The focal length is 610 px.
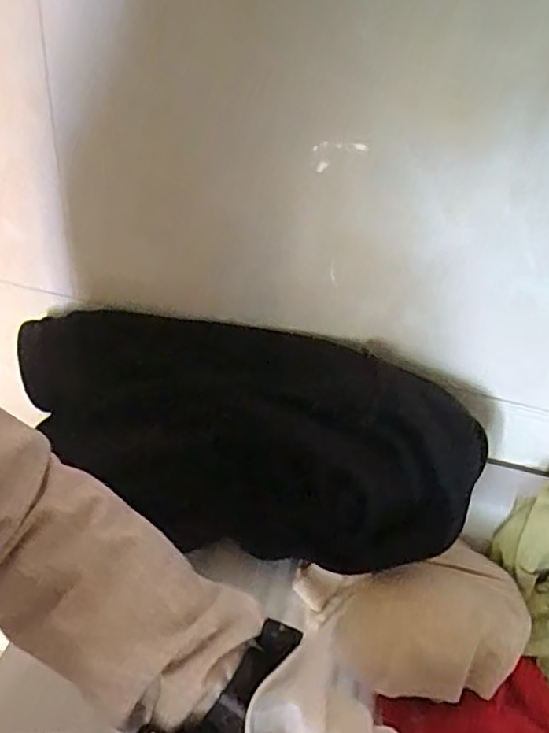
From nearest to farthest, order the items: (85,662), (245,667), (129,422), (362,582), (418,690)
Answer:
(85,662) → (245,667) → (418,690) → (362,582) → (129,422)

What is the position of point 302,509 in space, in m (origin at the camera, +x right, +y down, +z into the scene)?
(0.023, 0.116, 0.498)

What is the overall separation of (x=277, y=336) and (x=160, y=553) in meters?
0.247

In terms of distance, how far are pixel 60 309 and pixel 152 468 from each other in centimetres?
18.6

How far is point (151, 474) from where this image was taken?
1.723 feet

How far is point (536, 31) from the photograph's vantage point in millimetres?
377

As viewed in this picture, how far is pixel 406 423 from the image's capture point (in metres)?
0.459

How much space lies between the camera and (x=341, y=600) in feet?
1.580

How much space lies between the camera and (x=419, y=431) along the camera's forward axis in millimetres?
456

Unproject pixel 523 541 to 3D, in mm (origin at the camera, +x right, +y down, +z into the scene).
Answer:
(209, 146, 518)

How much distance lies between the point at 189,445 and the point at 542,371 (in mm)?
312

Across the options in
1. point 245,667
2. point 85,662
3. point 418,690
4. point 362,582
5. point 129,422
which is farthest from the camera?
point 129,422

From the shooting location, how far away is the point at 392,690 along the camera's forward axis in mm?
437

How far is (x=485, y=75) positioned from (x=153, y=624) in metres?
0.429

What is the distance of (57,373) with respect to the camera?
1.775 ft

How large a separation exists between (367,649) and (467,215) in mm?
331

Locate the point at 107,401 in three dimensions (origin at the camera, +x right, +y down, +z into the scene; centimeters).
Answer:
(-14.7, 3.1, 53.4)

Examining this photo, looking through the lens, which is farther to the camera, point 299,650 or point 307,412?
point 307,412

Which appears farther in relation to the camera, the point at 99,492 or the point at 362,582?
the point at 362,582

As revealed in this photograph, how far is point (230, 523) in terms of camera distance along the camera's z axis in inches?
20.14

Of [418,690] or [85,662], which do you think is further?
[418,690]

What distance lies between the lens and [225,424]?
0.515 meters

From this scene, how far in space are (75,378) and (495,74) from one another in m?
0.417
